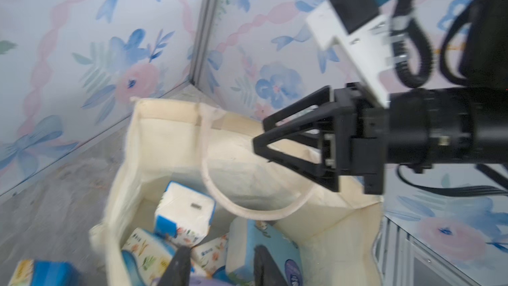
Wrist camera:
Judging by the photo, are the gripper fingertips left of the canvas bag seen at (x=333, y=226) or right of it?
A: left
B: right
A
If the bag handle seen at (x=210, y=113) stays put, does the gripper need to shift left to align with it?
A: No
B: Yes
B
The canvas bag seen at (x=333, y=226) won't move. To reach it, does the bag handle seen at (x=210, y=113) go up or down in the image?
A: up
B: down
B
